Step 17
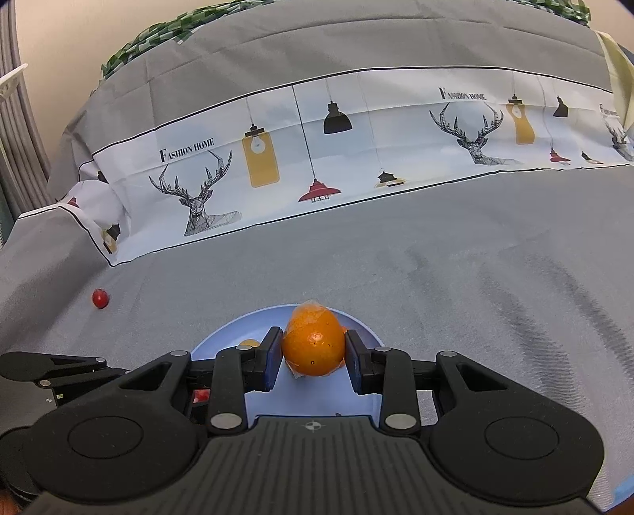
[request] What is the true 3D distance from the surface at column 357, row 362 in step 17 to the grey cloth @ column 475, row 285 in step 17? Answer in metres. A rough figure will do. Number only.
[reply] 0.24
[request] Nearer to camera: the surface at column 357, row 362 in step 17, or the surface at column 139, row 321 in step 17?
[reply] surface at column 357, row 362 in step 17
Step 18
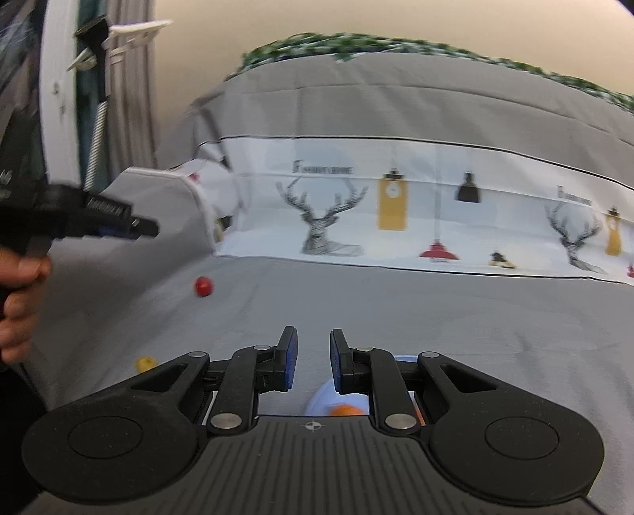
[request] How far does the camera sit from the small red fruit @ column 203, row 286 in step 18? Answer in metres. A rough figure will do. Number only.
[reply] 0.45
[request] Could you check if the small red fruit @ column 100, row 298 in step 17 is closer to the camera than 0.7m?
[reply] Yes
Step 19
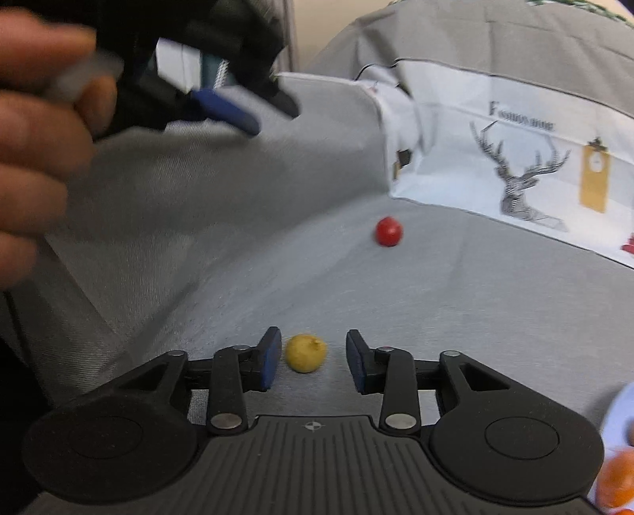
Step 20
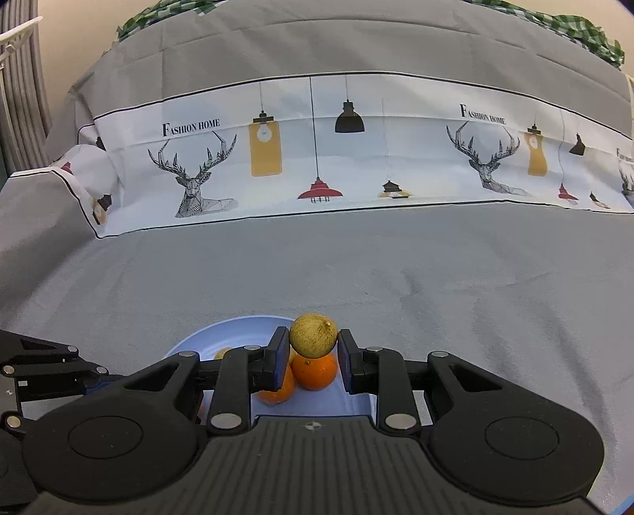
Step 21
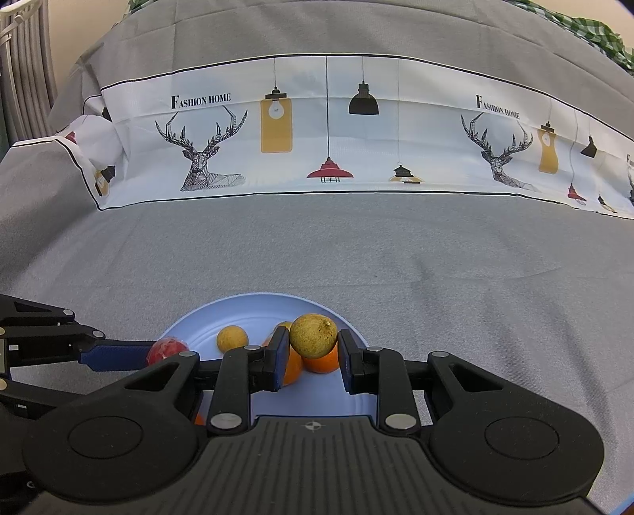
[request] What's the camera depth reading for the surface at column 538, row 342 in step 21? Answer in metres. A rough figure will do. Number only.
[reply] 0.24
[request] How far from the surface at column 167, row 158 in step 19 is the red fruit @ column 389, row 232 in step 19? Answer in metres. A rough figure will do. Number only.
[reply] 0.23
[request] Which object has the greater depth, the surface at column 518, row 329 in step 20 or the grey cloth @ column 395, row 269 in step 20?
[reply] grey cloth @ column 395, row 269 in step 20
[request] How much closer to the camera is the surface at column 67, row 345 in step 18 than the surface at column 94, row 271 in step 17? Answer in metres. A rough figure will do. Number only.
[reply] 0.20
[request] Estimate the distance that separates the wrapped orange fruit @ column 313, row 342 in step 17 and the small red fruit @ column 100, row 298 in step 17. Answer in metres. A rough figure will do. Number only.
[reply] 0.45
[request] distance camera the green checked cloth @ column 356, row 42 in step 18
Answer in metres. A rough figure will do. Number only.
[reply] 0.59
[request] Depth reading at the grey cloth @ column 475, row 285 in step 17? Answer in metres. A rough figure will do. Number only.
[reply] 0.29
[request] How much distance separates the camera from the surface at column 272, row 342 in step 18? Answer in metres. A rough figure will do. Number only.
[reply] 0.37
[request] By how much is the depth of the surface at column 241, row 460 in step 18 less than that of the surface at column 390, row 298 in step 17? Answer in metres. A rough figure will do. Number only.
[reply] 0.27
